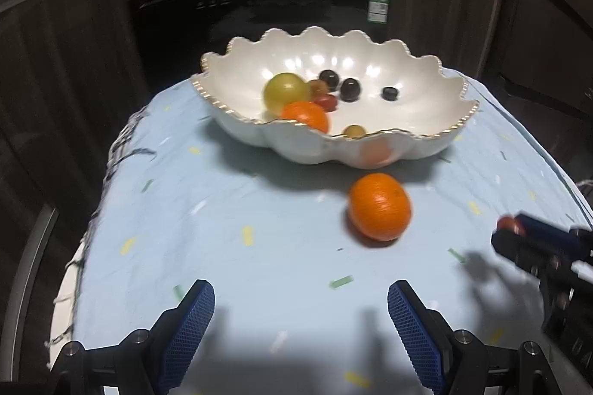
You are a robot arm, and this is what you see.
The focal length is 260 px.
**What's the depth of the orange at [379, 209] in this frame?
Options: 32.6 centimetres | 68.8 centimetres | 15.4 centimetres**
15.4 centimetres

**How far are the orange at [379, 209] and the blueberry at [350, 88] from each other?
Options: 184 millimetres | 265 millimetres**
184 millimetres

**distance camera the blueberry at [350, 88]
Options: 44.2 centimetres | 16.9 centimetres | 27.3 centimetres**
27.3 centimetres

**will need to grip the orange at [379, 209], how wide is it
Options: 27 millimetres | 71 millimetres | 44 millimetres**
44 millimetres

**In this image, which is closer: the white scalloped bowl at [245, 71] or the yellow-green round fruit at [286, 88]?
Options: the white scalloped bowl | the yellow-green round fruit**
the yellow-green round fruit

